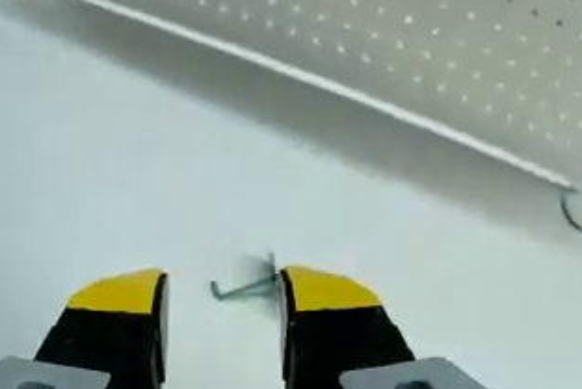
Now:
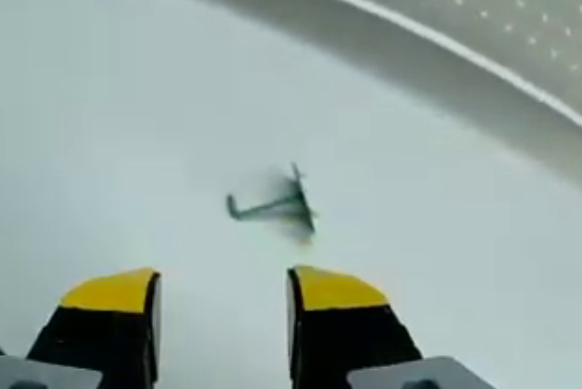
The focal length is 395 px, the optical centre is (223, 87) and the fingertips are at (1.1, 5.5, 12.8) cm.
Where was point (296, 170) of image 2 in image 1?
[270, 254]
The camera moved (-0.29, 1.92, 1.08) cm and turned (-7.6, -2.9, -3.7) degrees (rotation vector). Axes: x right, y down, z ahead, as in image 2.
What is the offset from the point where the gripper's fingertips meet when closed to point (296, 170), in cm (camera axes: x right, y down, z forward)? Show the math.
Match in image 1: (270, 254)
Lens distortion: too large to triangulate
Depth: about 21.6 cm
Right of the camera: about 4.1 cm
Down from the camera: about 4.7 cm
Offset = (right, down, depth) - fingertips = (4.1, 4.7, 21.6) - (1.1, 5.5, 12.8) = (3.0, -0.8, 8.8) cm
Would the fingertips close on that exact spot? no
